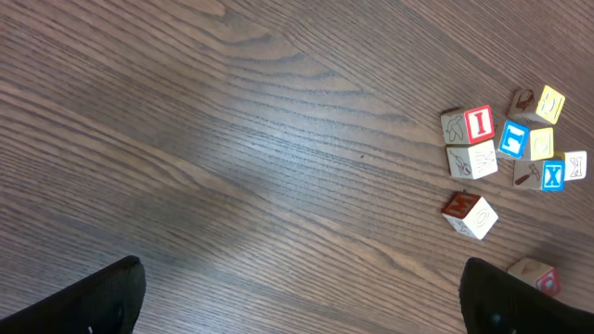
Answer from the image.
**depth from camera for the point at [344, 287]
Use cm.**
28.0 cm

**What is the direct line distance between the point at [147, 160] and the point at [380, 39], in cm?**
22.3 cm

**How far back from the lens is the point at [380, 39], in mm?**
273 mm

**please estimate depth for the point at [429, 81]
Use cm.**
29.0 cm

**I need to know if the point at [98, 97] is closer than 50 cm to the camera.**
yep

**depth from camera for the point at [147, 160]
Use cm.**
22.7 cm

